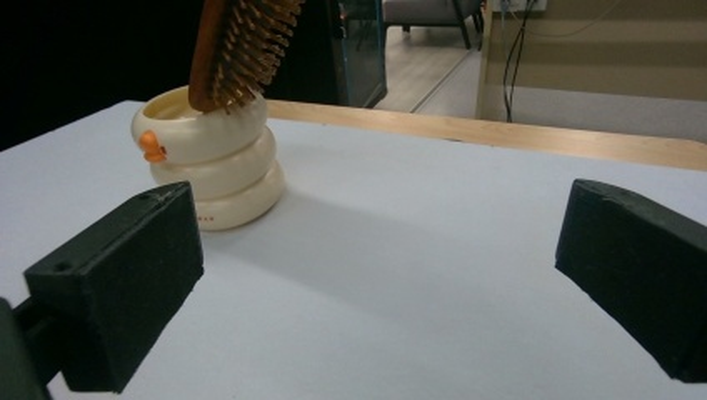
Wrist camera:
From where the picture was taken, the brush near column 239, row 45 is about 22.4 cm away.
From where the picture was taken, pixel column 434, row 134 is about 44.5 cm away.
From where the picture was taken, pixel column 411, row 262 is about 25.4 cm away.
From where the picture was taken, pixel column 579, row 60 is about 126.5 cm away.
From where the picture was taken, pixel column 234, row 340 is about 21.7 cm away.
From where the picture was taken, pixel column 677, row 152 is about 36.1 cm away.
